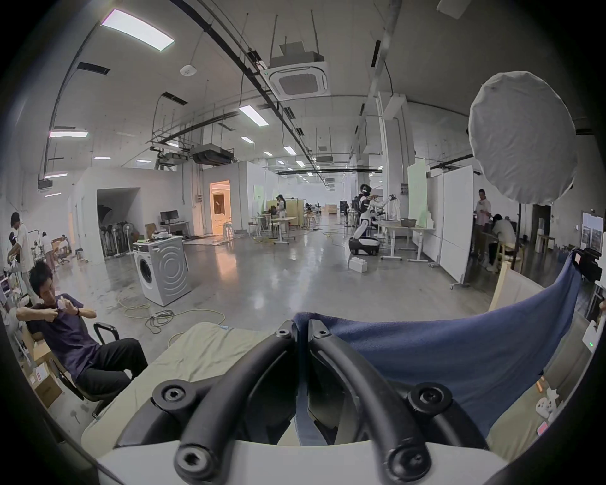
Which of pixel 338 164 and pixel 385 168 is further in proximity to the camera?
pixel 338 164

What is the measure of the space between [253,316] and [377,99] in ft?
22.503

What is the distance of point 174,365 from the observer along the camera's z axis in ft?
1.951

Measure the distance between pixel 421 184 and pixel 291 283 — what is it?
3328 mm

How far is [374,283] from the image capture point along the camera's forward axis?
2570mm

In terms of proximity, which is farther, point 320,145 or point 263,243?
point 320,145

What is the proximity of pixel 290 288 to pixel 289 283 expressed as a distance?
20.2 cm

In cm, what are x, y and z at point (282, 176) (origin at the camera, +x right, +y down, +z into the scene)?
(-88.1, -282.2, 717.0)

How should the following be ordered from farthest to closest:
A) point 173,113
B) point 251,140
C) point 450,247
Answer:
1. point 251,140
2. point 173,113
3. point 450,247

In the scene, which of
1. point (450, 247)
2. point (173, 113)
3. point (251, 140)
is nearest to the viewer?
point (450, 247)

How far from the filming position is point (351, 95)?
448.4 centimetres

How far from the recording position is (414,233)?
4.363 metres

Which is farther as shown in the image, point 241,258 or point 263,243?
point 263,243

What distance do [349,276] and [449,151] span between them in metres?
6.650

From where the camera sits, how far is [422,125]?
474.7 cm

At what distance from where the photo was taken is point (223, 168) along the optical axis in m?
6.526

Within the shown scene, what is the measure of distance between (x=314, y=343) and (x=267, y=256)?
13.764 ft

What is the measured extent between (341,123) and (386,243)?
5.070m

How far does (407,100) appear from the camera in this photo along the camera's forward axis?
14.593ft

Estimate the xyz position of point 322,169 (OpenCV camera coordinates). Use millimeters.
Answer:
(750, -2954, 6808)

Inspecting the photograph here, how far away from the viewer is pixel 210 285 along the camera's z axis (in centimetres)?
263.9

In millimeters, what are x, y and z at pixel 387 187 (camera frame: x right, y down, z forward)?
(2673, -1776, 5135)

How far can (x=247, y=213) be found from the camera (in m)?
6.715
